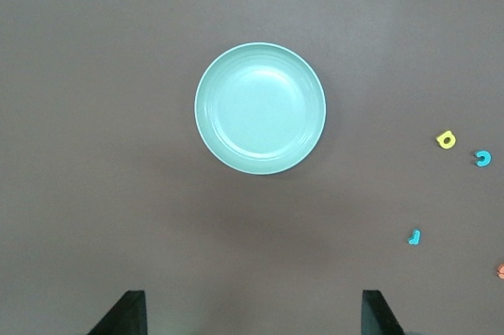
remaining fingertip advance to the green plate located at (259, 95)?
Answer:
about 411 millimeters
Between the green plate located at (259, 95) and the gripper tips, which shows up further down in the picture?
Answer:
the gripper tips
